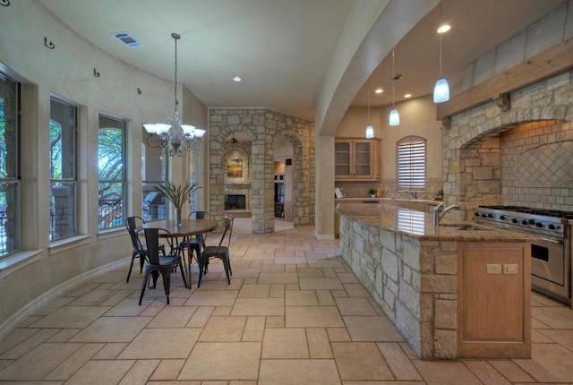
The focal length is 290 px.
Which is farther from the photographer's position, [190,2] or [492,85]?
[492,85]

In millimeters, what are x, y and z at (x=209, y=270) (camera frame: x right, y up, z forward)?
(-1114, -1140, 4199)

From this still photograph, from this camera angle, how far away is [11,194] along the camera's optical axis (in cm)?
286

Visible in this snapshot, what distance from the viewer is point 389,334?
7.90 feet

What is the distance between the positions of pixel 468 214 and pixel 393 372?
3421mm

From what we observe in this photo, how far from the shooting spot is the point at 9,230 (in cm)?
285

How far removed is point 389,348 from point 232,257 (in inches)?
128

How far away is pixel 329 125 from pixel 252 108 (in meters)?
2.41

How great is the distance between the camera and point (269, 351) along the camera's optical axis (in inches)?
85.8

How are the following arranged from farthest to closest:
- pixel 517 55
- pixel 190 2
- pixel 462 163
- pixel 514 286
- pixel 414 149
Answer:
pixel 414 149 > pixel 462 163 > pixel 517 55 > pixel 190 2 > pixel 514 286

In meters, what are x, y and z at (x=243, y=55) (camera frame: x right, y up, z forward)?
(-0.63, 2.02, 4.27)

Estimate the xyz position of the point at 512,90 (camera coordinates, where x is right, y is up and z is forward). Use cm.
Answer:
(278, 125, 355)

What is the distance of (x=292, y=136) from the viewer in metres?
8.05

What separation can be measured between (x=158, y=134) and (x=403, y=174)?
5.60 metres

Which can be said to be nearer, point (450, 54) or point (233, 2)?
point (233, 2)

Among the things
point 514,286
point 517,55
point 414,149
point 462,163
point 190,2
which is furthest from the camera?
point 414,149

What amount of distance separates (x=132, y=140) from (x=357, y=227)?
3.80m

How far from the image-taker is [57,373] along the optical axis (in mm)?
1945

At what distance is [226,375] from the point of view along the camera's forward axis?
1911 millimetres

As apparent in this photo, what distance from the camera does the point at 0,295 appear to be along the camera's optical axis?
2453 mm

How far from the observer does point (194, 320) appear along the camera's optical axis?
269cm

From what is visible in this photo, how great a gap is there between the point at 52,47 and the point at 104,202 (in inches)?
84.3

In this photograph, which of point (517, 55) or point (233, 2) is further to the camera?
point (517, 55)
